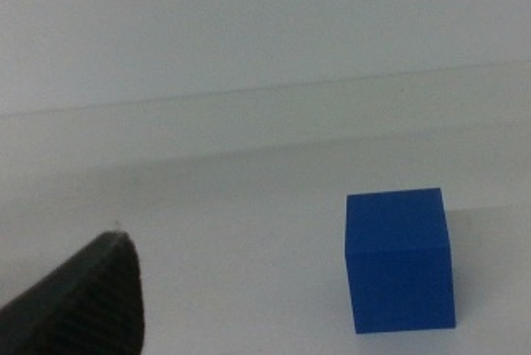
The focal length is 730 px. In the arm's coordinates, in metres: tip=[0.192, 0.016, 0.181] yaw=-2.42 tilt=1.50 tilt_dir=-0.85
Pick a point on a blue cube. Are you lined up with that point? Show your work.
Blue cube: pixel (400, 261)
Where the gripper would land if lowered straight down: below the picture
Offset right in the picture ≈ 0.017 m
Offset up in the picture ≈ 0.184 m
Picture right, in the arm's axes = (cos(yaw), sin(yaw)) = (cos(-2.42), sin(-2.42)) = (-0.751, -0.661)
Picture up, in the arm's axes = (-sin(yaw), cos(yaw)) = (0.661, -0.751)
Move = offset right × picture right + offset up × picture up = 0.017 × (-0.751, -0.661) + 0.184 × (0.661, -0.751) = (0.109, -0.149) m
Goal = tip + move = (0.192, 0.016) + (0.109, -0.149) = (0.301, -0.133) m
Length of the move = √(0.109² + (-0.149)²) = 0.185 m
Lined up (within 0.02 m)? 0.185 ≥ 0.02, so no
